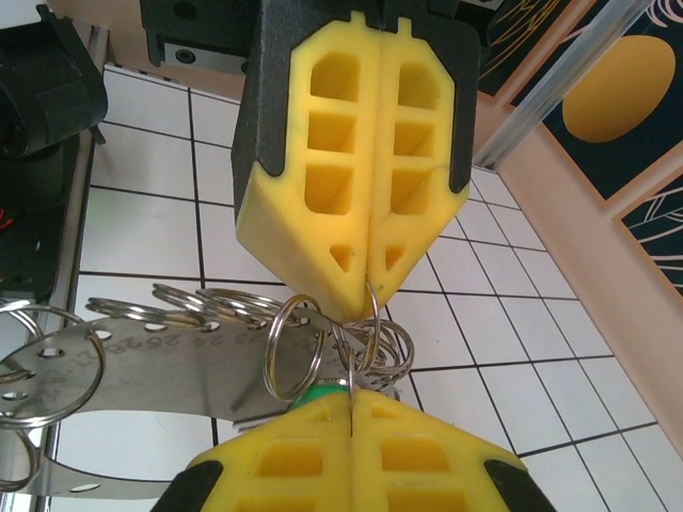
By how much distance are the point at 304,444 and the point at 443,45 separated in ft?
0.300

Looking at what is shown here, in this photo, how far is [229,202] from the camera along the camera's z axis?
46.2 centimetres

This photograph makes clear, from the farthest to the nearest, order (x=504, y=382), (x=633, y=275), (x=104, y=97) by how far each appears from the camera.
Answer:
1. (x=633, y=275)
2. (x=504, y=382)
3. (x=104, y=97)

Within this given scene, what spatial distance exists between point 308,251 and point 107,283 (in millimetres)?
314

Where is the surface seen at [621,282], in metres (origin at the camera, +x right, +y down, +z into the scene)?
(0.452, 0.035, 0.673)

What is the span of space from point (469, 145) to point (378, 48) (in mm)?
31

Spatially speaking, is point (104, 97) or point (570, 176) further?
point (570, 176)

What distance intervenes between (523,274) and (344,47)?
25.16 inches

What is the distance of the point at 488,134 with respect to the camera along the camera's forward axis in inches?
34.23

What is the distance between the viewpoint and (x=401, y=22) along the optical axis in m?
0.094

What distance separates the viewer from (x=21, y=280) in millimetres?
312

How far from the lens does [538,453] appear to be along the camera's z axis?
0.444 metres

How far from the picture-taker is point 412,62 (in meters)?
0.096

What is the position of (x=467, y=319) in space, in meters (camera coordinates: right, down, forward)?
(0.159, 0.074, 0.529)

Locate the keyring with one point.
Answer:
[101, 371]

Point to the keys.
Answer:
(318, 395)

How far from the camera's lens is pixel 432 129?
9.9cm

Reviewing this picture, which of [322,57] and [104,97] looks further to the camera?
[104,97]

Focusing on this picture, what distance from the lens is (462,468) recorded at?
0.061 meters
